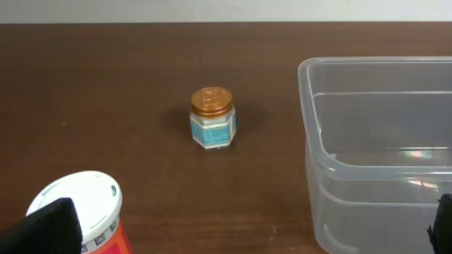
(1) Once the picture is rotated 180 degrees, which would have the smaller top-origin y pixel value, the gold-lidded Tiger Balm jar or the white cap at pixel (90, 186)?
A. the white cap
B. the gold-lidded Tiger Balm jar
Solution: A. the white cap
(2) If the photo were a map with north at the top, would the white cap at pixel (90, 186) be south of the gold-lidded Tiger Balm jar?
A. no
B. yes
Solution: B. yes
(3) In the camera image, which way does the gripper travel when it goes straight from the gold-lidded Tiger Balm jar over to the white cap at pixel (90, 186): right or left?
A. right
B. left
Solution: B. left
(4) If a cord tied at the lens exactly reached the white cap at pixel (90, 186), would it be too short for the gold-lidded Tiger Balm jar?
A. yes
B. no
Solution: A. yes
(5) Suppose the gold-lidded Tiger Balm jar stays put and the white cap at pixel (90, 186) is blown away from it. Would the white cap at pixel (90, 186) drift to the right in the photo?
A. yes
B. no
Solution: B. no
